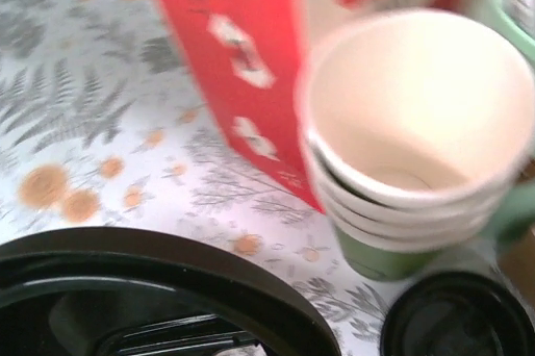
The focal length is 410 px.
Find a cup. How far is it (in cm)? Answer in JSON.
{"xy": [443, 82], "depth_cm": 18.1}
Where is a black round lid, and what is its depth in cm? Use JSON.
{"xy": [459, 341], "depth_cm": 24.9}
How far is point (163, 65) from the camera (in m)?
0.376
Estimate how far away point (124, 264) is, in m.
0.069
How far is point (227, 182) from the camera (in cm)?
32.4
